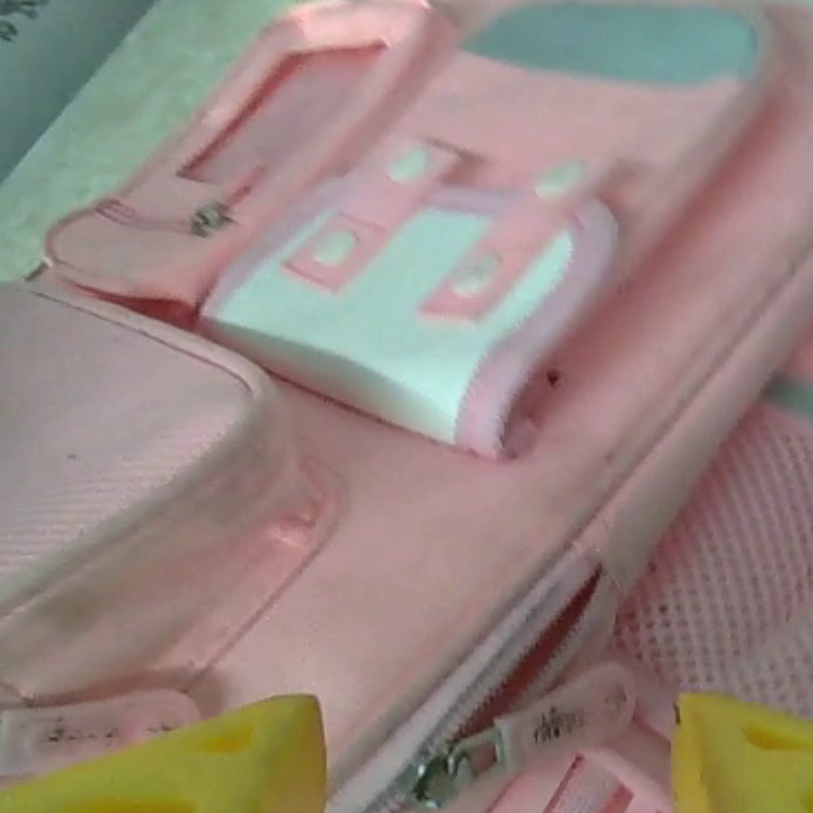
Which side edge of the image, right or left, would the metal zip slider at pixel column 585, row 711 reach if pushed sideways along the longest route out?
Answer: left
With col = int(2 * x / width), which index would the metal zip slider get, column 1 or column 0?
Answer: column 1
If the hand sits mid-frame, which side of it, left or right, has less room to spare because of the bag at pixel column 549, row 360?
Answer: right
